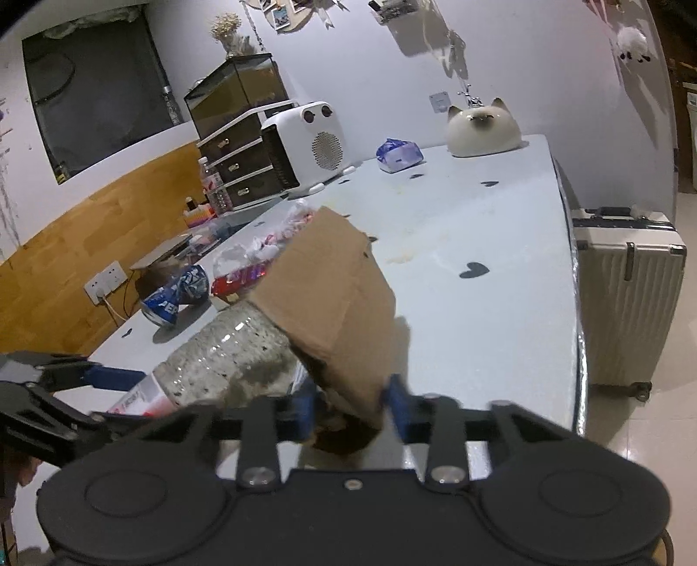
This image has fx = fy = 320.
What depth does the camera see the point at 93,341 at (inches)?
34.3 inches from the camera.
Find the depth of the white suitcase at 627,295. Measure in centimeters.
I'd estimate 57.7 centimeters.
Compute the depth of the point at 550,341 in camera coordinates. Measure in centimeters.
About 17.9 centimeters.
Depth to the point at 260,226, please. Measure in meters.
Roughly 0.701 meters from the viewpoint.
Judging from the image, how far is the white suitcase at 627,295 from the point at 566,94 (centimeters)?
About 52.0 centimeters.
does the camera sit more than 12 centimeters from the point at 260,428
no
